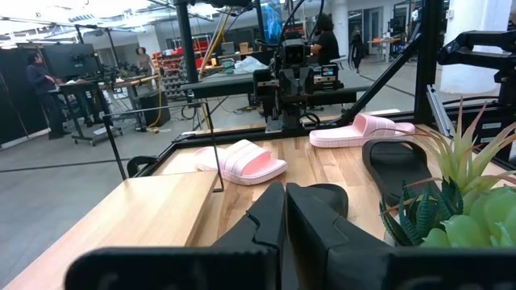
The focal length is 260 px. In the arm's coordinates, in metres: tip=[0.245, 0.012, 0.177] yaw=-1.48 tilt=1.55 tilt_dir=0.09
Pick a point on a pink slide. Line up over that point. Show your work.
Pink slide: at (250, 167)
Going straight down, the gripper lands: below the picture
Gap right in the picture ≈ -0.057 m
Gap up in the picture ≈ 0.383 m
Picture right, in the arm's axes = (cos(yaw), sin(yaw)) = (cos(-1.48), sin(-1.48)) = (0.091, -0.996)
Picture up, in the arm's axes = (-sin(yaw), cos(yaw)) = (0.996, 0.091)
Move = gap right × picture right + gap up × picture up = -0.057 × (0.091, -0.996) + 0.383 × (0.996, 0.091) = (0.376, 0.092) m
Goal = tip + move = (0.245, 0.012) + (0.376, 0.092) = (0.621, 0.104) m
Distance to move = √(0.376² + 0.092²) = 0.387 m
Already lined up (within 0.02 m)? 0.387 ≥ 0.02, so no
